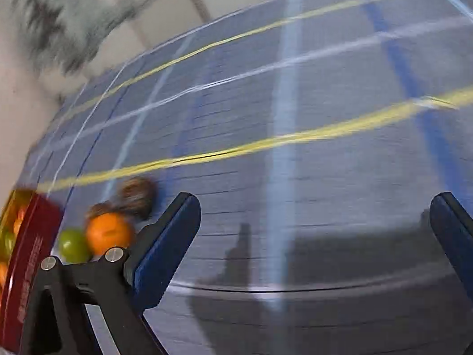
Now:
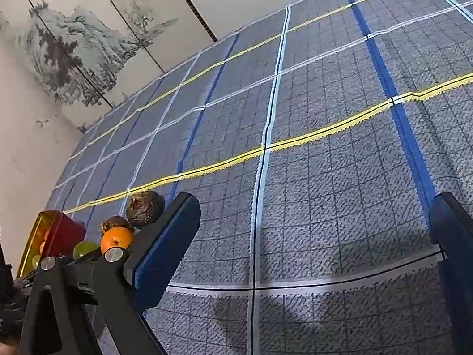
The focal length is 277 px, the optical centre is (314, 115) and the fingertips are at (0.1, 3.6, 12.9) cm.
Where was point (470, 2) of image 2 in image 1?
out of view
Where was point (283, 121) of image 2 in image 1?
[294, 112]
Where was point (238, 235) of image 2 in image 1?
[248, 232]
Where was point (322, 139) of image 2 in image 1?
[341, 135]
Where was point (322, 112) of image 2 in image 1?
[338, 108]
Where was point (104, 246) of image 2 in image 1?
[91, 236]
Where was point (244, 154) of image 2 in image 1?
[250, 144]
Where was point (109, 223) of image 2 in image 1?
[96, 211]
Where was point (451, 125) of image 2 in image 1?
[472, 134]
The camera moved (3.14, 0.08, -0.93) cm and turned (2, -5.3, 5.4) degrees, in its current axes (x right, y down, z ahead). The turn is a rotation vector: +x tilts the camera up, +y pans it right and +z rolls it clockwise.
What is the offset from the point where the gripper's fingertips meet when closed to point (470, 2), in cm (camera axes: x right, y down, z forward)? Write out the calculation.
Same point in image 1: out of view, so can't triangulate
Depth ≈ 23.9 cm
Right of the camera ≈ 16.4 cm
Down from the camera ≈ -11.8 cm
Offset = (right, down, depth) - fingertips = (16.4, -11.8, 23.9) - (0.1, 3.6, 12.9) = (16.3, -15.4, 11.0) cm
Would closing now pinch that exact spot? no
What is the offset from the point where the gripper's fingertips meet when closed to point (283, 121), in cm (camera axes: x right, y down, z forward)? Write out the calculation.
Same point in image 1: (294, 112)
Lens distortion: small
Without the rotation = (294, 112) rotated by (-2, 5.3, -5.4) degrees = (320, 122)
Parallax in x = 320 - 283 = 37 px
Pixels from centre = 320 - 314 = 6 px
Depth = (focal length × move right - pixels from centre × move ahead) / parallax = (277 × 3.14 - 6 × (-0.93)) / 37 = (869.78 - (-5.58)) / 37 = 875.36 / 37 = 23.7 cm
Right of the camera = (x - centre x) × depth / focal length = (283 - 314) × 23.7 / 277 = -2.7 cm
Down from the camera = (y - centre y) × depth / focal length = (121 - 115) × 23.7 / 277 = 0.5 cm
Offset = (right, down, depth) - fingertips = (-2.7, 0.5, 23.7) - (0.1, 3.6, 12.9) = (-2.8, -3.1, 10.8) cm
Would closing now pinch that exact spot? no
